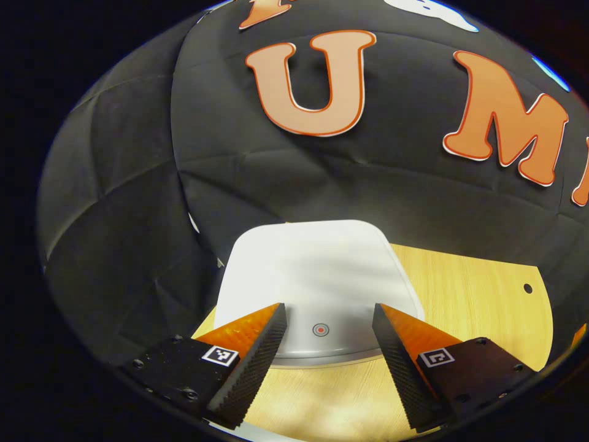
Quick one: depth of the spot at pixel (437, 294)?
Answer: Approximately 444 millimeters
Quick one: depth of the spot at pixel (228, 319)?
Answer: Approximately 182 millimeters
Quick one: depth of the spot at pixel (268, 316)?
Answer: Approximately 132 millimeters
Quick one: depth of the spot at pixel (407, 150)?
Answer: Approximately 391 millimeters
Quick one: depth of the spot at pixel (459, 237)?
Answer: Approximately 488 millimeters
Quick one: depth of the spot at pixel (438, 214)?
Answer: Approximately 474 millimeters
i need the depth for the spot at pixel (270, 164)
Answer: Approximately 596 millimeters
